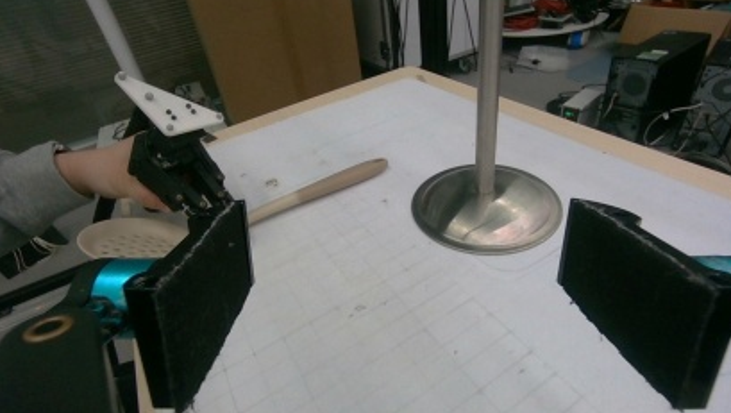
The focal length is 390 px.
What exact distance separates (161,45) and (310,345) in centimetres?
282.2

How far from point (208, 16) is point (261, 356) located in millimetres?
1667

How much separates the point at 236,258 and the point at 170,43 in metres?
2.96

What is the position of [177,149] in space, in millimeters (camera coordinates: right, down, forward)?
(-180, -55, 371)

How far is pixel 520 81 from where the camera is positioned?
7.920ft

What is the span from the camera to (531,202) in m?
0.38

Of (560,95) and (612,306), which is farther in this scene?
(560,95)

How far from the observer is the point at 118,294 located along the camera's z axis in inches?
2.73

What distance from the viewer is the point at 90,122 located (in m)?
2.61

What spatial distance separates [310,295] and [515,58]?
2.83 metres

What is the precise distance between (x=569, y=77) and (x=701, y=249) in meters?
2.40

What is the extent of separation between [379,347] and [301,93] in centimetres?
176.9

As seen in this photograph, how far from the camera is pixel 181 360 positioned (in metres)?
0.07

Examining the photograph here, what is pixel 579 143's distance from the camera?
46.8 cm

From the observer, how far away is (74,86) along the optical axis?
2475 mm

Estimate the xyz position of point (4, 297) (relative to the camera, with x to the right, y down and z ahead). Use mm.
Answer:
(-1275, 322, 1362)

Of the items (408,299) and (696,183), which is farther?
(696,183)

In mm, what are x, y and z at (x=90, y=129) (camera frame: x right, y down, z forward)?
(-1882, -526, 2629)

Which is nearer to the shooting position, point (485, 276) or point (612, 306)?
point (612, 306)

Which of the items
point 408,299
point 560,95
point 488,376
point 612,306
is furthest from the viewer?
point 560,95

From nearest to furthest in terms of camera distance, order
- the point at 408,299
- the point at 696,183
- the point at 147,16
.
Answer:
the point at 408,299
the point at 696,183
the point at 147,16

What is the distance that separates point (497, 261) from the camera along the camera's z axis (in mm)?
335

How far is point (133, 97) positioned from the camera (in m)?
0.33
